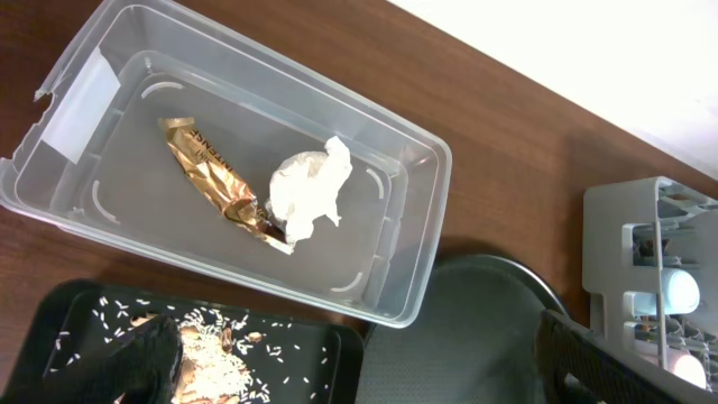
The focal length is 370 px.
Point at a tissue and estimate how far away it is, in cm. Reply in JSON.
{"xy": [312, 173], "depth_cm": 36.3}
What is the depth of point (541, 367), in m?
0.093
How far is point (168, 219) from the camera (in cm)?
34.4
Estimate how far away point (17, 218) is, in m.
0.303
